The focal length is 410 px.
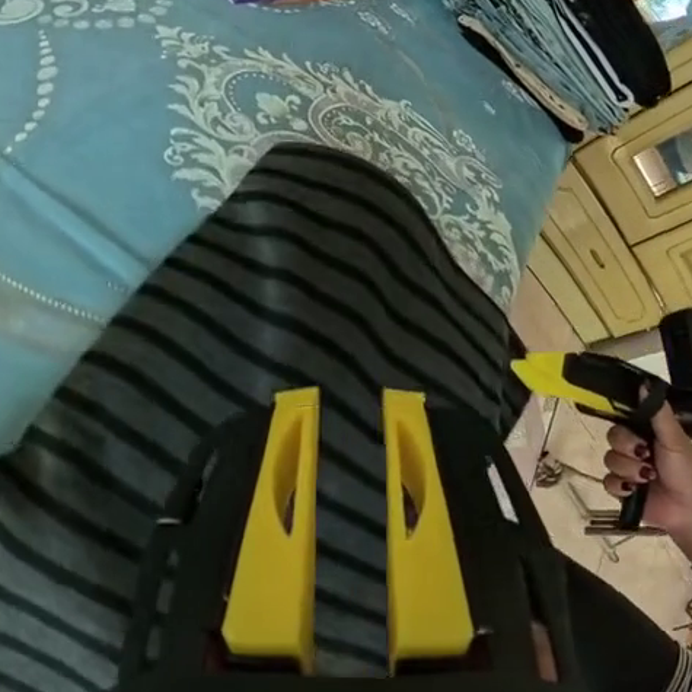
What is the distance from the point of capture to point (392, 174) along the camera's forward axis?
661mm

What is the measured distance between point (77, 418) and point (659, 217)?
253.6 centimetres

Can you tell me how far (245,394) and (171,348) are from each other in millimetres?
91

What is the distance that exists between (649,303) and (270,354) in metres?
2.60

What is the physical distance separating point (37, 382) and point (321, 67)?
70.3cm

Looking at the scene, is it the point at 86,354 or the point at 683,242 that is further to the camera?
the point at 683,242

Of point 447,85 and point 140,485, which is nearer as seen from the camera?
point 140,485

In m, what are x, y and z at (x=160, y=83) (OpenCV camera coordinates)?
(-0.269, -0.398, 0.514)

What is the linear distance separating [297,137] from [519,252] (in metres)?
0.49

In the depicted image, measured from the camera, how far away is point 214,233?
47.9 centimetres

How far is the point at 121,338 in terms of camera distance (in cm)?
38.8

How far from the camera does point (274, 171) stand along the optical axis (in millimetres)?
540

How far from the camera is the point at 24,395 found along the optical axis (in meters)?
0.33

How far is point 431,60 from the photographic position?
2.981 ft

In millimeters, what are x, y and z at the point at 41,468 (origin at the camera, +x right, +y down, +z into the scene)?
(-287, 104, 310)

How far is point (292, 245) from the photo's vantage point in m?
0.50

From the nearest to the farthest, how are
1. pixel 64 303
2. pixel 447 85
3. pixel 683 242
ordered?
pixel 64 303, pixel 447 85, pixel 683 242

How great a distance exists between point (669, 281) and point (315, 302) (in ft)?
8.13

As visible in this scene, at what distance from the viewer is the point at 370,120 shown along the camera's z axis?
70.0 centimetres

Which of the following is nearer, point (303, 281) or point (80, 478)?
point (80, 478)

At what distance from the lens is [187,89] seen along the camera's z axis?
532 millimetres

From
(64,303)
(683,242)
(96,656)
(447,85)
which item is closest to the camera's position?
(96,656)

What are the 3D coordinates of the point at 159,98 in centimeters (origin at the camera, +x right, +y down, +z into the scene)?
(-26.3, -36.5, 50.5)
